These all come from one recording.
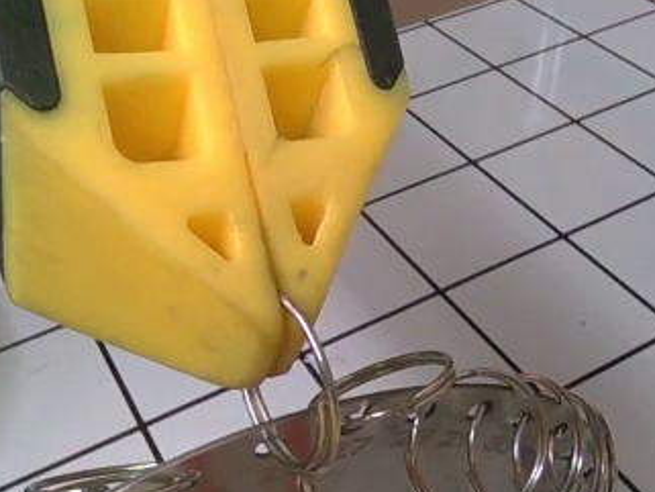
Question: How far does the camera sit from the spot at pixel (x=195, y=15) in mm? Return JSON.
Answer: {"value_mm": 97}

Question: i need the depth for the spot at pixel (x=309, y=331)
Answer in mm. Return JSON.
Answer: {"value_mm": 93}

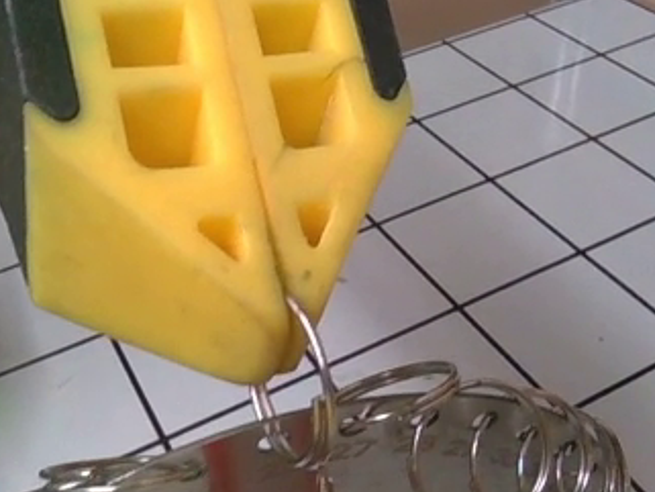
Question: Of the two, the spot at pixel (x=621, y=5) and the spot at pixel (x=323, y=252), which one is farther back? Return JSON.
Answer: {"value": "spot at pixel (x=621, y=5)"}

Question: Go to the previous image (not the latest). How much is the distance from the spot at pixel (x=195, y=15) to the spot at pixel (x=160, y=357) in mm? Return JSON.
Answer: {"value_mm": 42}

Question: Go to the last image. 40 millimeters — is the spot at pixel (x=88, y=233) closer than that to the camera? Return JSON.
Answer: {"value": false}

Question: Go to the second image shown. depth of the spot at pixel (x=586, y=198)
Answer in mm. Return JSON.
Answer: {"value_mm": 593}

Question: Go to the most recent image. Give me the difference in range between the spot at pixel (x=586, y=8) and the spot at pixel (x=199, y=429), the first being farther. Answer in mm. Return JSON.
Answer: {"value_mm": 380}

